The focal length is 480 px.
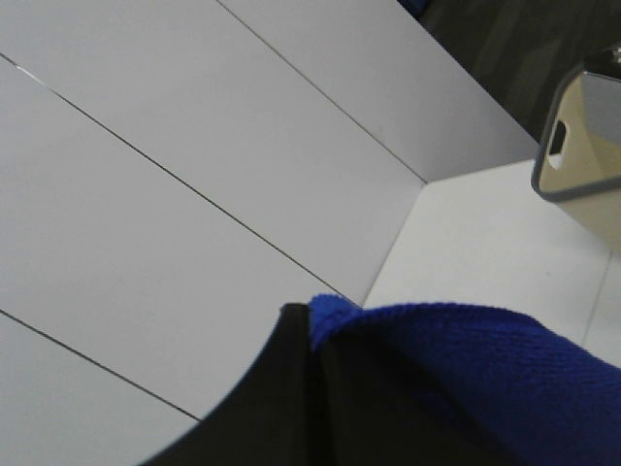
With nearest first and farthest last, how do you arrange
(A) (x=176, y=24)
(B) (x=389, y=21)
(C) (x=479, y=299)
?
(C) (x=479, y=299)
(A) (x=176, y=24)
(B) (x=389, y=21)

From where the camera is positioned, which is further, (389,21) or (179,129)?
(389,21)

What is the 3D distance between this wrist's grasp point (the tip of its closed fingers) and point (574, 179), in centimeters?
63.6

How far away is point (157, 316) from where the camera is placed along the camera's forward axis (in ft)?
3.108

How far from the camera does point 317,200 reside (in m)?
1.110

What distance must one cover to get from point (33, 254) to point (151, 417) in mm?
376

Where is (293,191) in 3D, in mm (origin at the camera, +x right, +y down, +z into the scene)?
(-35, -46, 1090)

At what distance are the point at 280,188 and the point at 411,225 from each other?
1.071 ft

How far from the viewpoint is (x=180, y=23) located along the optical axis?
1.024 metres

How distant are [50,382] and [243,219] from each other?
18.18 inches

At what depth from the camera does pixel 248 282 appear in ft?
3.376

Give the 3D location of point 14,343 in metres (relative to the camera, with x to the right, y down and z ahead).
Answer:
(-0.513, 0.229, 0.841)

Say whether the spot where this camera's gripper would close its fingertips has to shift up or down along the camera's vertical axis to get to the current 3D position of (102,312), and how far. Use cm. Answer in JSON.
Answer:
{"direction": "down", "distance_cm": 15.7}

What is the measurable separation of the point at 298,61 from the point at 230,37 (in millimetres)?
166

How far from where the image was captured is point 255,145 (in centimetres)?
106.5

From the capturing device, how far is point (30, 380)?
33.35 inches

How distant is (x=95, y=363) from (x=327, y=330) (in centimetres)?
92.0

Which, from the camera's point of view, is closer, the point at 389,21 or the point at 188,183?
the point at 188,183

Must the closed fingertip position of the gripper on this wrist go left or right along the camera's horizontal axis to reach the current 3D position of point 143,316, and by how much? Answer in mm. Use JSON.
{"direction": "left", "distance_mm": 322}

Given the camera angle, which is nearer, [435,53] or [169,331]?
[169,331]

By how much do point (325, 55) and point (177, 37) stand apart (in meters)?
0.351

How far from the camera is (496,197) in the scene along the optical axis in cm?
93.8

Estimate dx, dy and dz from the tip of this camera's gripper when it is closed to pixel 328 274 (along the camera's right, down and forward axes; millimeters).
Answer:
(46, 112, 981)

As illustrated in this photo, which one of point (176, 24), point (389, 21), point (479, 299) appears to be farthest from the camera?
point (389, 21)

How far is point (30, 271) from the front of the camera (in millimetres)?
864

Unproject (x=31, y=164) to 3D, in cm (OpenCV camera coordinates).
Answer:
(-50.5, -8.6, 88.1)

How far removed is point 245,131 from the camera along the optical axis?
1060 millimetres
